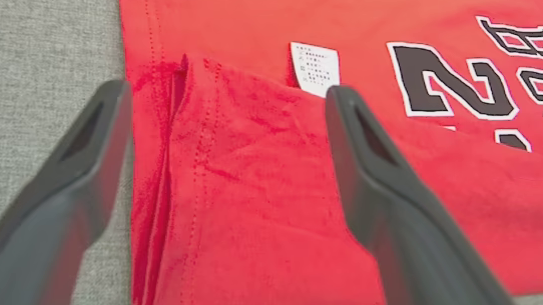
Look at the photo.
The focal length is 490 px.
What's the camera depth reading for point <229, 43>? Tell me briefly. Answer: Depth: 21.7 cm.
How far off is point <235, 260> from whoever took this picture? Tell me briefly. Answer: Estimated at 18.9 cm.
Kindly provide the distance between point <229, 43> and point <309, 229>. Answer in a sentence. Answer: They're about 8.7 cm apart.
